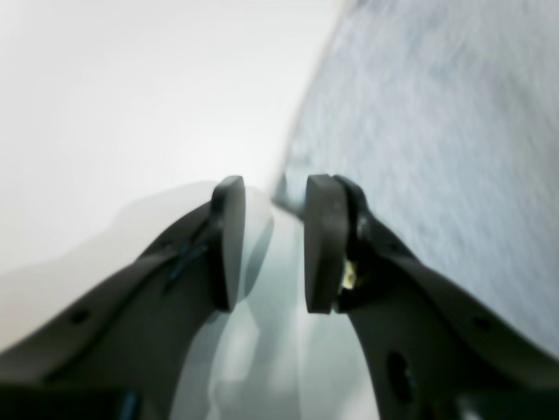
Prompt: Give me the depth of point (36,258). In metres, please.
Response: That's 0.091 metres.

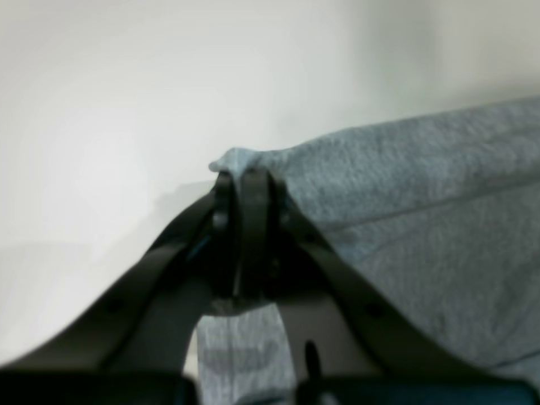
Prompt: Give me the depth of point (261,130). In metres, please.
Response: That's 0.186 metres.

